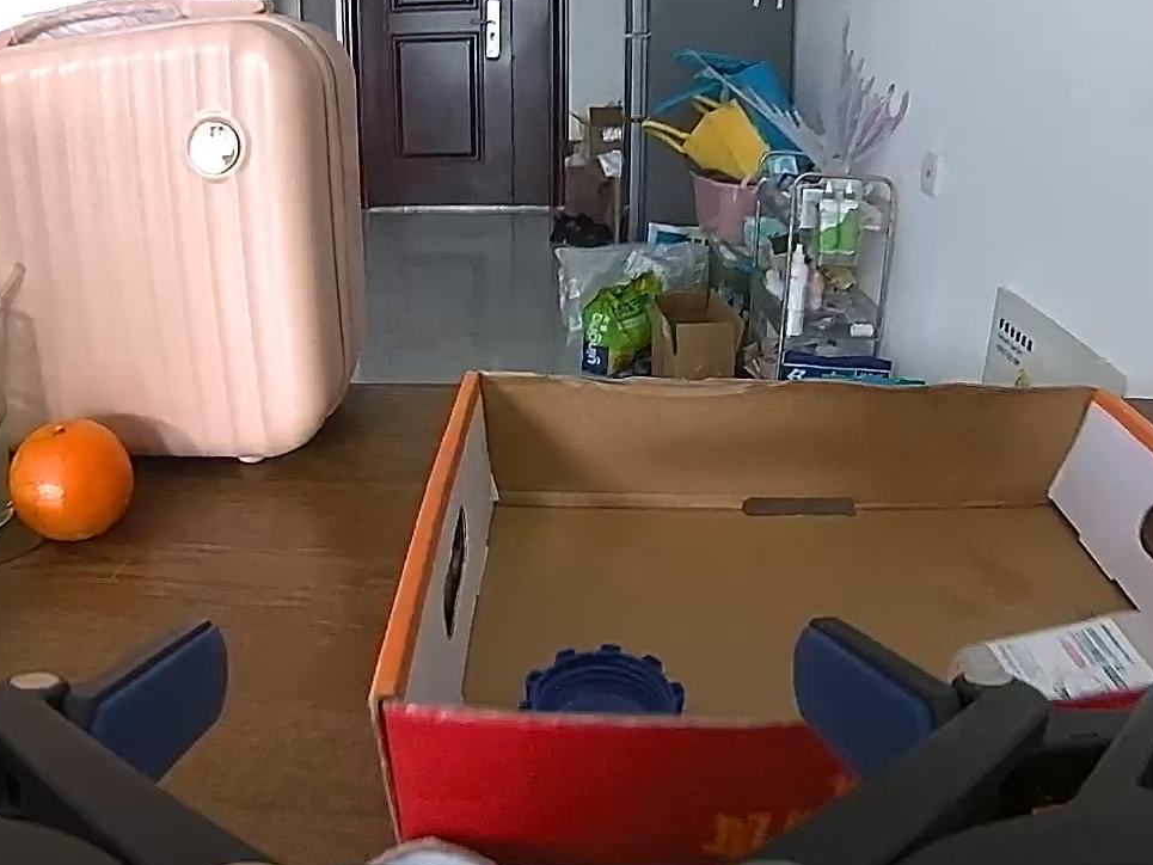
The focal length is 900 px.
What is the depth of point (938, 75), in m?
1.629
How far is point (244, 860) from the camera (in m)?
0.063
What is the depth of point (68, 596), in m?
0.363
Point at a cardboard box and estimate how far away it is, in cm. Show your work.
Location: (693, 330)
Edge pixels: (652, 336), (741, 336)
Size in the image = 741 - 652 = 89 px
Actual size: about 23.2 cm
Distance = focal length * actual size / size in the image = 900 * 23.2 / 89 = 234.6 cm
